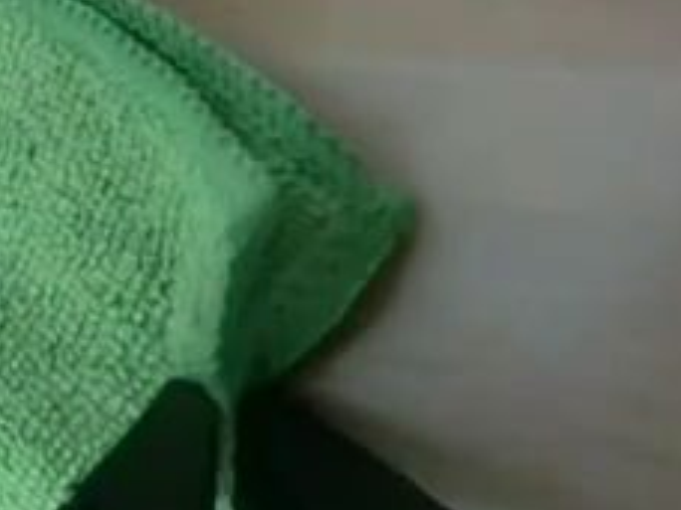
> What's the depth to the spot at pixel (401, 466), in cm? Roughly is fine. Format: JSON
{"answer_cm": 9}
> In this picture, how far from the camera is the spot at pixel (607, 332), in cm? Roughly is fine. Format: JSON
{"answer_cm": 8}
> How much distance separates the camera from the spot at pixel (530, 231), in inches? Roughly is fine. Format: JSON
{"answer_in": 3}
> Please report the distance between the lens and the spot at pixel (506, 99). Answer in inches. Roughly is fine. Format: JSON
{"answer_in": 3}
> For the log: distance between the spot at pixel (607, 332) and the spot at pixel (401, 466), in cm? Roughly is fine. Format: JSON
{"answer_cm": 2}
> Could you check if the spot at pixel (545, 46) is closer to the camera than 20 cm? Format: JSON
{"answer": true}
